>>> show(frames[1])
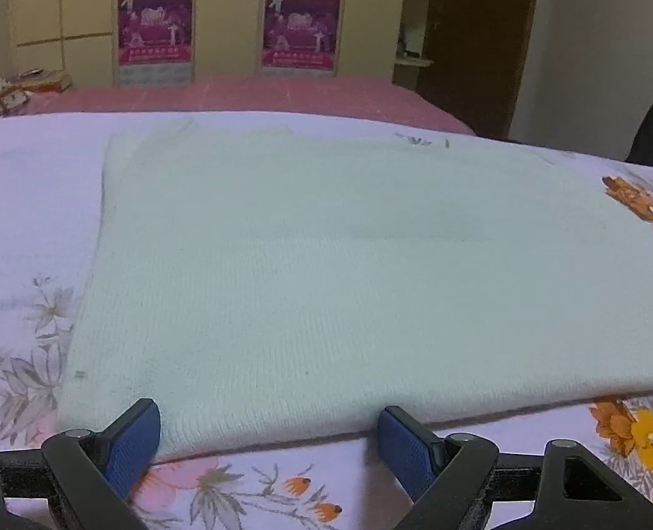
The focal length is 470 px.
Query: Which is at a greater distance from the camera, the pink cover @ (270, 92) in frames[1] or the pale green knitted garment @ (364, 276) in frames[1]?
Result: the pink cover
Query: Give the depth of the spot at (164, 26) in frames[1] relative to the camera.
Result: about 2.06 m
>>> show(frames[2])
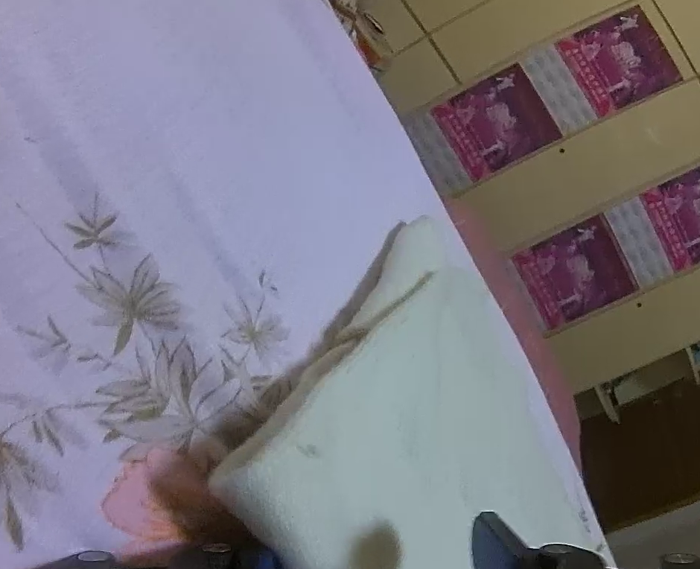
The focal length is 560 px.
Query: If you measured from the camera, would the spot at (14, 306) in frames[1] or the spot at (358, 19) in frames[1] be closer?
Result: the spot at (14, 306) in frames[1]
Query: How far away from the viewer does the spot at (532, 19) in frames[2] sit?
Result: about 2.15 m
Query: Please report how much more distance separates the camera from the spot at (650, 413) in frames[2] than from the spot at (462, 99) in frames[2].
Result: about 0.43 m
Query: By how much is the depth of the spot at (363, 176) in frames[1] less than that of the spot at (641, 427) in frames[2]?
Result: 2.53 m
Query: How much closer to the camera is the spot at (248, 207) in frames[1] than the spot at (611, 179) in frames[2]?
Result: 1.97 m
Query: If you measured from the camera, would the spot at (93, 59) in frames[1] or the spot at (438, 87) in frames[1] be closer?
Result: the spot at (93, 59) in frames[1]
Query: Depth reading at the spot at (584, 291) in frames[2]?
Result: about 2.35 m
